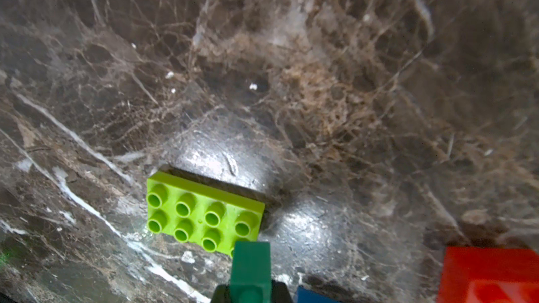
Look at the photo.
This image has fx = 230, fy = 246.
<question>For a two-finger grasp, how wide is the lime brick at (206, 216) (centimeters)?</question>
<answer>Probably around 3.1 cm.</answer>
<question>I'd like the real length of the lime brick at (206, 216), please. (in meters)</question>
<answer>Estimated 0.061 m.</answer>
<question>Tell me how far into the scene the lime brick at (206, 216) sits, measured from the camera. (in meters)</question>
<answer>Roughly 0.115 m from the viewpoint.</answer>
